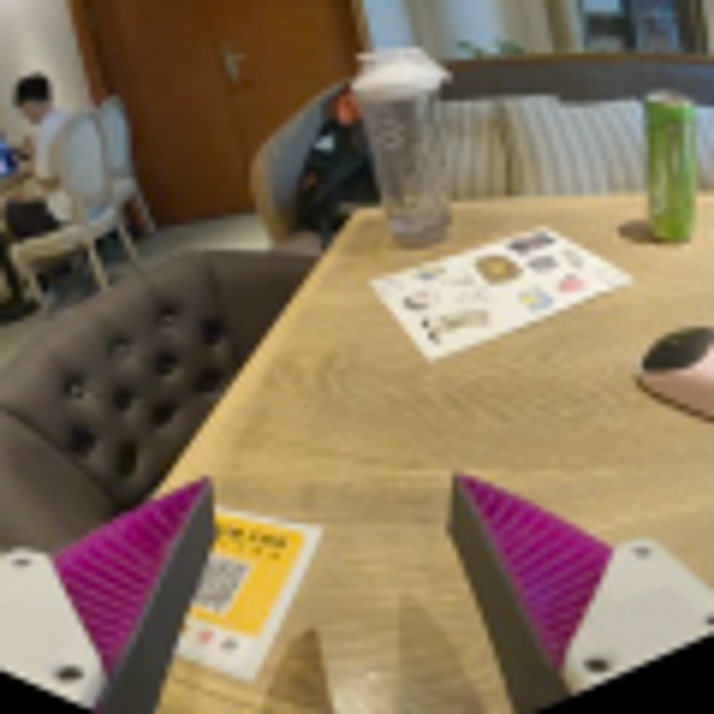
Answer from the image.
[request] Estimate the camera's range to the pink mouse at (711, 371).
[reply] Depth: 277 mm.
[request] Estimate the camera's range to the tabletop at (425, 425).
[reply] Depth: 345 mm.
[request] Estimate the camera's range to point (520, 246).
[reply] Depth: 527 mm.
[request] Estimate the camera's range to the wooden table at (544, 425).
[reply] Depth: 321 mm.
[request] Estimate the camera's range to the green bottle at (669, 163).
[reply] Depth: 427 mm.
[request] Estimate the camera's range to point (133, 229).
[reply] Depth: 3231 mm.
